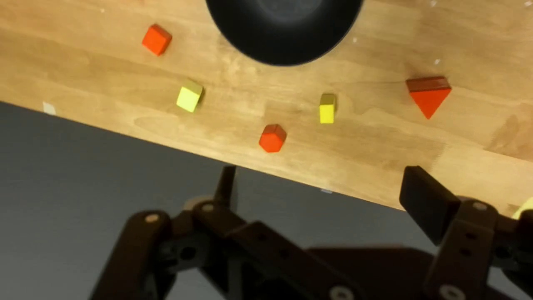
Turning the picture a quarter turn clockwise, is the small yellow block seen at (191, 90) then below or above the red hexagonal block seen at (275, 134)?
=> above
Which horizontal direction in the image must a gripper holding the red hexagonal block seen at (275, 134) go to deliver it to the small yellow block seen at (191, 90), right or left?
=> left
